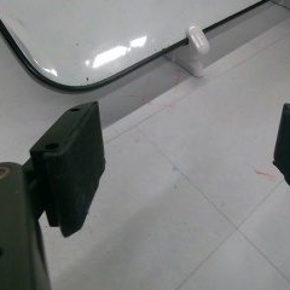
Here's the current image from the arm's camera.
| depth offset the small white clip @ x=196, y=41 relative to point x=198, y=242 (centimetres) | 5.0 |
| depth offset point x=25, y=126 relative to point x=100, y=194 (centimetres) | 3.0 |
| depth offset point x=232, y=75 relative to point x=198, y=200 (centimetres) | 6.3 |
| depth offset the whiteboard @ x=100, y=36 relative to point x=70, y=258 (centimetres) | 2.9 |
